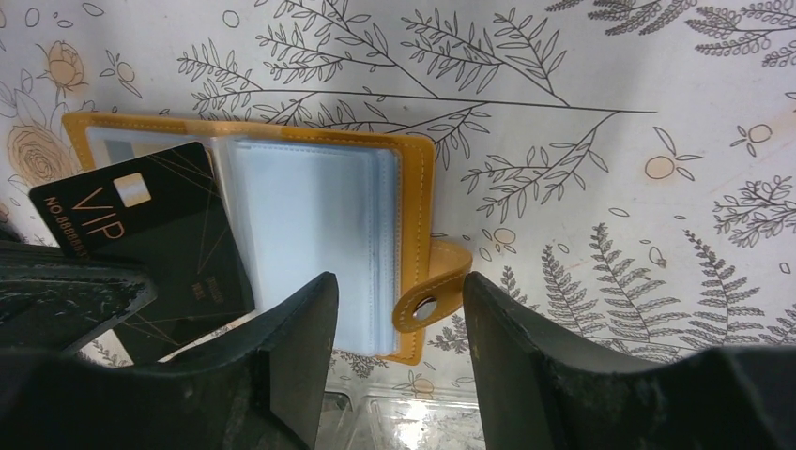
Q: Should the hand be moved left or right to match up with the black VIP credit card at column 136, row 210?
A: Looks like left.
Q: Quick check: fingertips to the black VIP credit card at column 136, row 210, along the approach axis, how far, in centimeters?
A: Something like 1.9 centimeters.
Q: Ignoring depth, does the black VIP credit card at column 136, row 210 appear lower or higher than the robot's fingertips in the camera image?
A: The black VIP credit card at column 136, row 210 is higher in the camera image.
